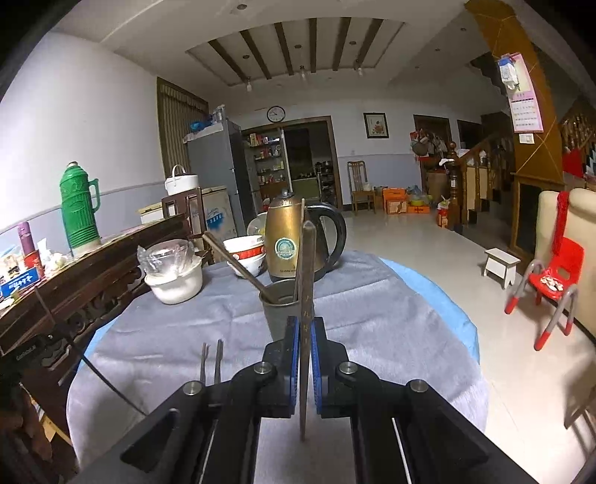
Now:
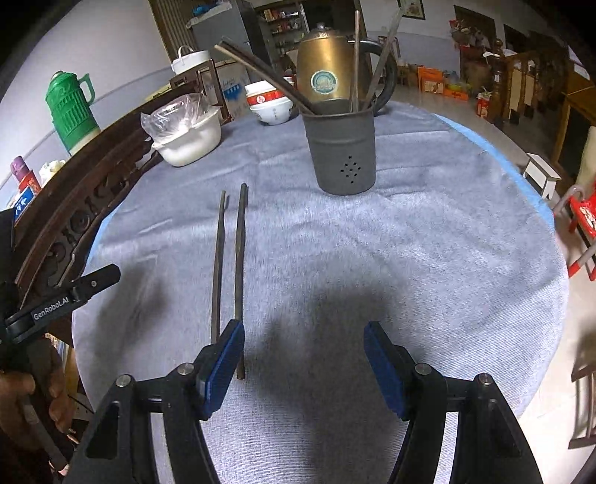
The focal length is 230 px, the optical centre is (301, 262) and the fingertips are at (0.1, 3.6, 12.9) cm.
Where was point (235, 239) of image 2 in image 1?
[213, 384]
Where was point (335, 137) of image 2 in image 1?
[283, 318]
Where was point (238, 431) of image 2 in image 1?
out of view
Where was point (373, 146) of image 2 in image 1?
[314, 320]
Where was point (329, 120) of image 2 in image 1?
[279, 309]
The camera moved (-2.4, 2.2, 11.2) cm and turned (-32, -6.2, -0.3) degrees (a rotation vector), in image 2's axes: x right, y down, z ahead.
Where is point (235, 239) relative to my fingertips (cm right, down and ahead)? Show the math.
Same point in image 1: (213, 384)
Lens distortion: too large to triangulate
Depth ≈ 25.1 cm
Right of the camera ≈ -7.5 cm
Down from the camera ≈ -2.6 cm
From the fingertips = (right, down, depth) - fingertips = (-7.5, -2.6, 25.1) - (0.1, 3.6, 12.9) = (-7.6, -6.2, 12.2) cm
Between the fingers? no
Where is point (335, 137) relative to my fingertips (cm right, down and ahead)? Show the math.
Same point in image 1: (283, 318)
Lens distortion: too large to triangulate
Depth ≈ 19.8 cm
Right of the camera ≈ 3.3 cm
Down from the camera ≈ -12.2 cm
From the fingertips = (right, down, depth) - fingertips = (3.3, -12.2, 19.8) - (0.1, 3.6, 12.9) = (3.2, -15.8, 6.9) cm
Between the fingers? no
